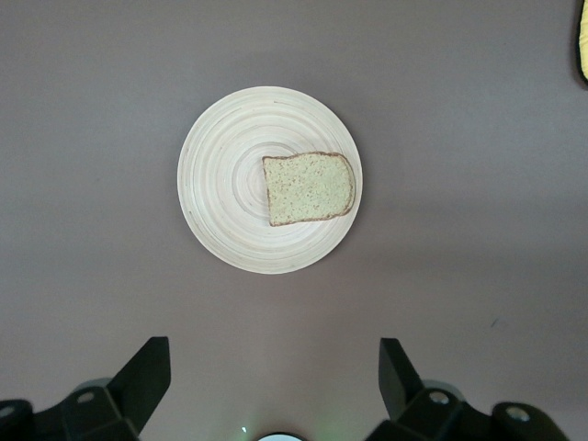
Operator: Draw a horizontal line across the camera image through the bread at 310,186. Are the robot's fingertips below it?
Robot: Yes.
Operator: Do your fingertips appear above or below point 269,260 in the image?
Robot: In the image, the fingertips are below point 269,260.
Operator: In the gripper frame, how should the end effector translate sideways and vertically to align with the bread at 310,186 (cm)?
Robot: The gripper should go 3.2 centimetres to the right and 8.8 centimetres up.
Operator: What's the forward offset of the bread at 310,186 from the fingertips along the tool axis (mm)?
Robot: Close to 421 millimetres.
